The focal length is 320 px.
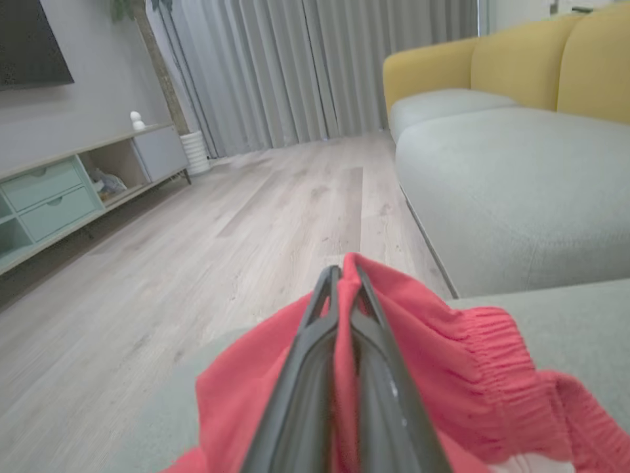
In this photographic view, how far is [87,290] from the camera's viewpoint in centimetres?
141.3

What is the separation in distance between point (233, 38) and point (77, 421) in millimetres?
3506

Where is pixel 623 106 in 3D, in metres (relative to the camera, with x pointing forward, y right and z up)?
(0.898, 0.953, 0.406)

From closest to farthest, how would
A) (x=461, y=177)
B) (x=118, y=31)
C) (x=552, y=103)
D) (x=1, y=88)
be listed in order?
(x=461, y=177)
(x=552, y=103)
(x=1, y=88)
(x=118, y=31)

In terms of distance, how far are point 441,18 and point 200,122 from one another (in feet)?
8.798

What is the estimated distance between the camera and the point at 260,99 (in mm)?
3514

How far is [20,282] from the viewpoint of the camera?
5.438ft

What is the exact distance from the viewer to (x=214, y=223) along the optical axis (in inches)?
72.34

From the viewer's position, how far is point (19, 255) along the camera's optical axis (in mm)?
1483

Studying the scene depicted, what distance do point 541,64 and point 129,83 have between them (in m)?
2.957

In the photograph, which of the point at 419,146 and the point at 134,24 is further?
the point at 134,24

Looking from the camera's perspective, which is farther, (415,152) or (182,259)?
(182,259)

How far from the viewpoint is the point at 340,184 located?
1989 millimetres

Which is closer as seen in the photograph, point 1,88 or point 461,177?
point 461,177

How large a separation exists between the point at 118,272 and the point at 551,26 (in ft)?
7.203

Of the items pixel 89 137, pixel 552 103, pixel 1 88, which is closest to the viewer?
pixel 552 103

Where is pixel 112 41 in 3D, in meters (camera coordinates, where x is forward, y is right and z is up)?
(2.659, -1.603, 1.550)

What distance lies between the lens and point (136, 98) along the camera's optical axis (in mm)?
2841

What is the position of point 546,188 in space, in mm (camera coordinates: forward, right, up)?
(527, 404, 85)

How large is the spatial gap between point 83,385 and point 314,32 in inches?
132.52

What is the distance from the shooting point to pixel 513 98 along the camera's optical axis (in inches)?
63.97

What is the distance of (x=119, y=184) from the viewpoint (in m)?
2.277

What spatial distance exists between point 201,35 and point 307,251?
10.174ft
